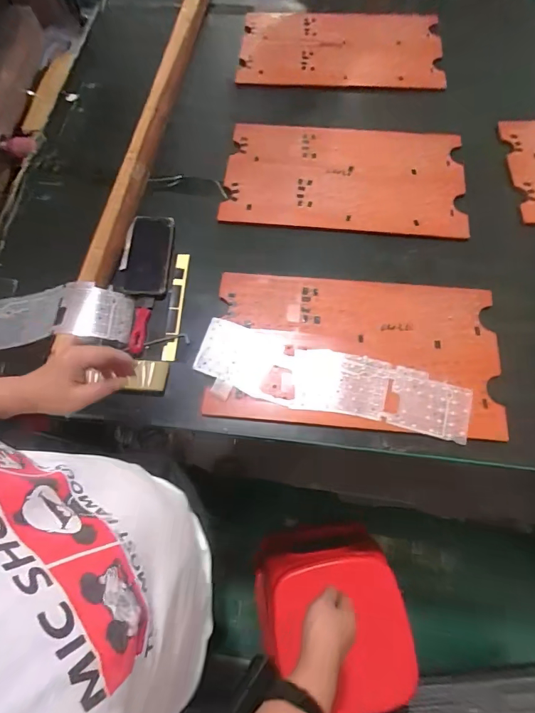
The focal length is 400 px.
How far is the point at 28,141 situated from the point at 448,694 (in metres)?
1.547

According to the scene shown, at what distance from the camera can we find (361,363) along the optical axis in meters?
0.641

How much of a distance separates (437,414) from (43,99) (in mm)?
1054

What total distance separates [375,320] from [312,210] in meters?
0.258

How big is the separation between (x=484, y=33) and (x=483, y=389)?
95.3 centimetres

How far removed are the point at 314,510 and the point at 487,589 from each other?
54.9 cm

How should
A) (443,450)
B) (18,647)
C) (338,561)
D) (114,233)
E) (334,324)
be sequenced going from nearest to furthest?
(18,647) → (443,450) → (334,324) → (114,233) → (338,561)

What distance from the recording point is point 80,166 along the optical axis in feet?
2.867

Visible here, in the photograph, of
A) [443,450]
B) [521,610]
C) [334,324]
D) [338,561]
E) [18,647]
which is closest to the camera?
[18,647]

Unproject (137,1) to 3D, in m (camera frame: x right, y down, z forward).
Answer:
(-0.358, -0.979, 1.091)

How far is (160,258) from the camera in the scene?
2.385 feet

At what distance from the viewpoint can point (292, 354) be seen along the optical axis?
25.68 inches

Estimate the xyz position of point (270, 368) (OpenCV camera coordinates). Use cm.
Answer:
(0.5, 1.9, 64.0)

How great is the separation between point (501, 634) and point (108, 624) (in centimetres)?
129.0

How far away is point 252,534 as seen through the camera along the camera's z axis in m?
1.284

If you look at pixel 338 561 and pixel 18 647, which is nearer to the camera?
pixel 18 647

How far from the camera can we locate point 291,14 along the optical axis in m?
0.983

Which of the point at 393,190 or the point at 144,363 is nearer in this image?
the point at 144,363

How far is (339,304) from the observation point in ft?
2.247

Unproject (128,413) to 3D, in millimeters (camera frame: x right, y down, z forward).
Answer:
(-217, 88, 617)

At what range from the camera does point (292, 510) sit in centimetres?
131.3

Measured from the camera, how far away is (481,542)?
1248mm
